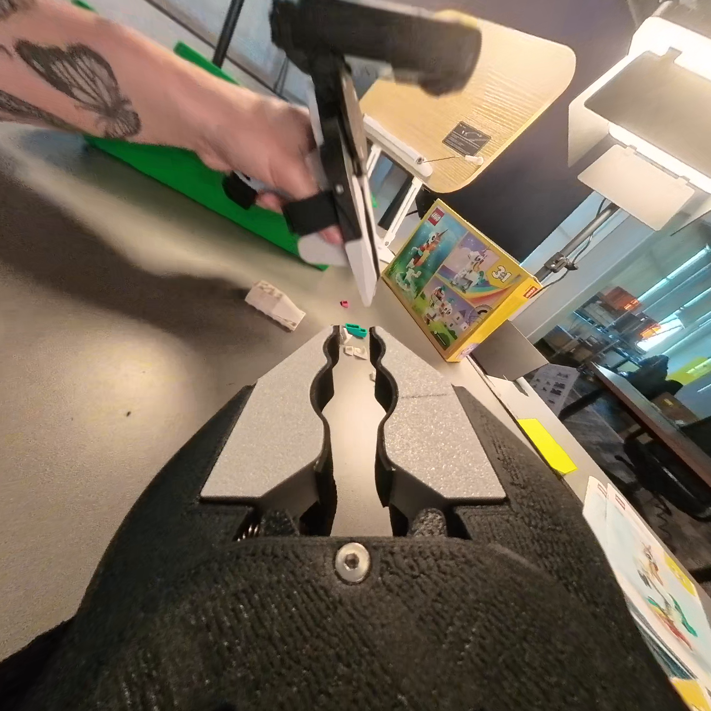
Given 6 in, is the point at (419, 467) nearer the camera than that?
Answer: Yes
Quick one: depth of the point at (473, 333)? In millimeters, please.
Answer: Its depth is about 382 mm.
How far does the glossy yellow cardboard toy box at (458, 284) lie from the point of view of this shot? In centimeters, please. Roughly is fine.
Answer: Estimated at 40 cm.
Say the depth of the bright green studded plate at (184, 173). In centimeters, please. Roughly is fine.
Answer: Somewhere near 30 cm.
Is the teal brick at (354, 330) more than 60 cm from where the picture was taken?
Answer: No
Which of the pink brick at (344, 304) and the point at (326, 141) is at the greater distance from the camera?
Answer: The pink brick at (344, 304) is more distant.
